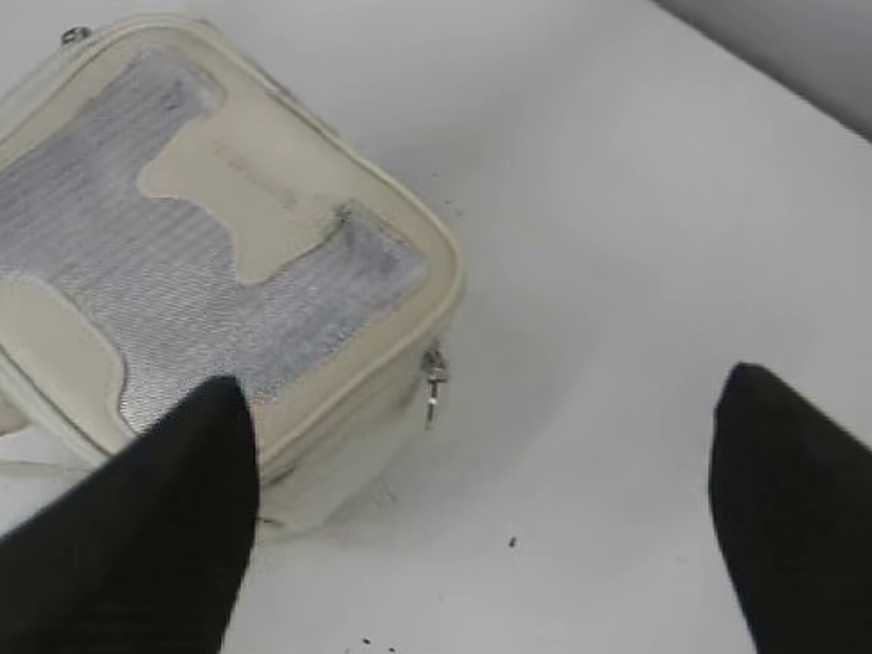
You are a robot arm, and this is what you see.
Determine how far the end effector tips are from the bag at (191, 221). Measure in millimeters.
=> I estimate 235 millimeters.
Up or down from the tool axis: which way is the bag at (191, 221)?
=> Go down.
